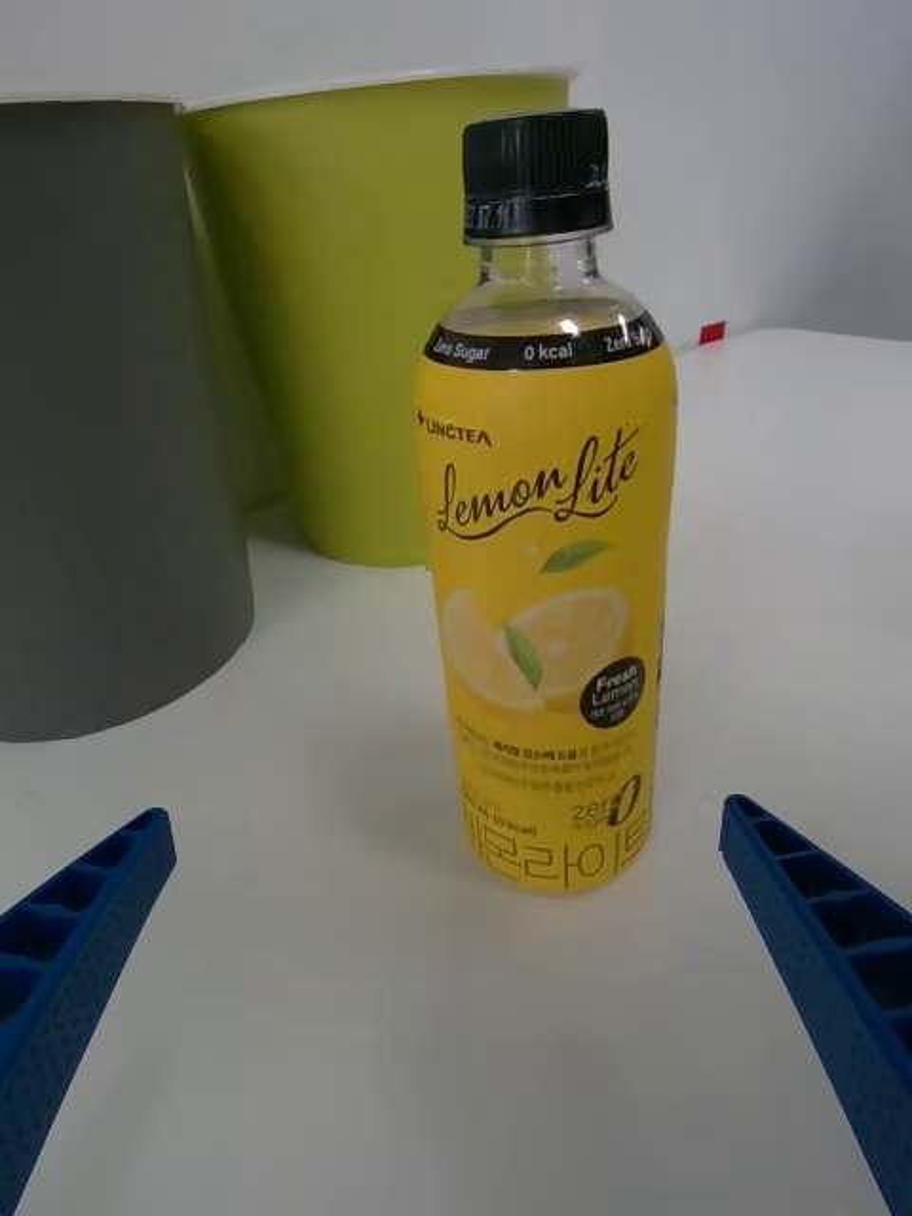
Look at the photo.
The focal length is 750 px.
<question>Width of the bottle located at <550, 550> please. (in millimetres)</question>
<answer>about 60 millimetres</answer>
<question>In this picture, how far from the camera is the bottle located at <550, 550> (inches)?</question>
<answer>about 6.6 inches</answer>
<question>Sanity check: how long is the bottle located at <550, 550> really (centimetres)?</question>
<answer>about 19.9 centimetres</answer>
